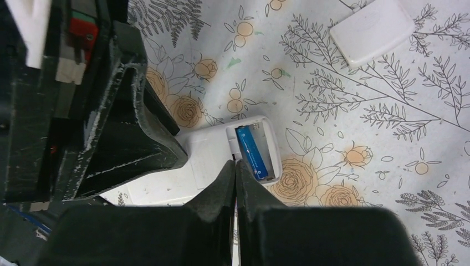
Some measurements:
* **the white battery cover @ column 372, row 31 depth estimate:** 0.169 meters.
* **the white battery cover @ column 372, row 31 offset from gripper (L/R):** 0.097 meters right.
